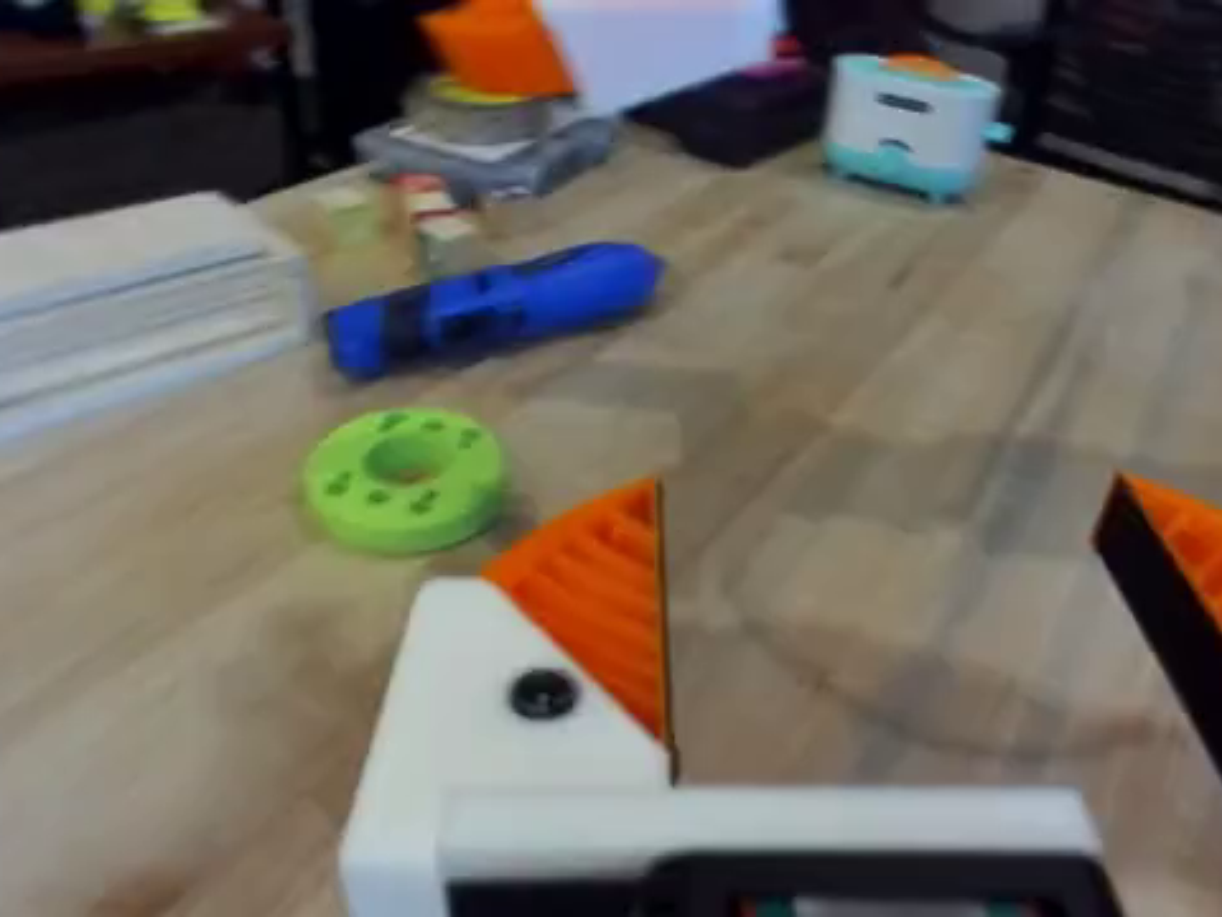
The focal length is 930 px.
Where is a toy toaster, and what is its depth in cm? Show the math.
Location: (912, 126)
Endpoints: (827, 99), (986, 145)
Apparent span = √((986 − 827)² + (145 − 99)²) = 166 px
Physical span ≈ 13.6 cm
Distance from the camera = focal length × physical span / apparent span = 930 × 13.6 / 166 = 76.2 cm
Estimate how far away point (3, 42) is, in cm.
124.3
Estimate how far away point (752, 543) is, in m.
0.427
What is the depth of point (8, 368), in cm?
44.4
